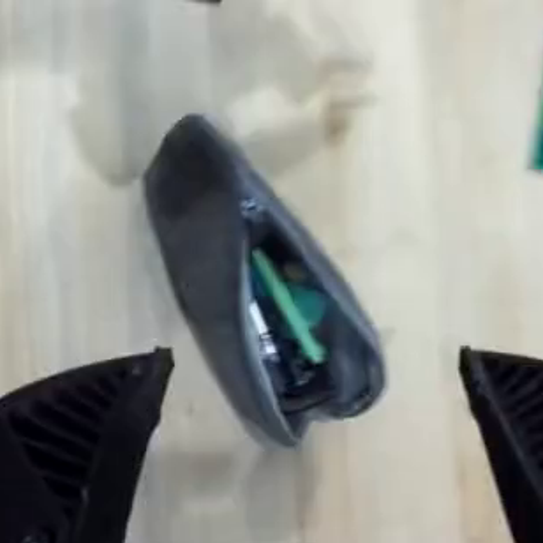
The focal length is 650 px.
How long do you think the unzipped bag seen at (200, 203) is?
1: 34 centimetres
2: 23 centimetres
2
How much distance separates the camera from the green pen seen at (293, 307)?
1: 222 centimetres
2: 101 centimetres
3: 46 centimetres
3
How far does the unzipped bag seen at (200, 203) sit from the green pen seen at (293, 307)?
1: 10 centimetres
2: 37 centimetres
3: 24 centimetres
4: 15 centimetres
1
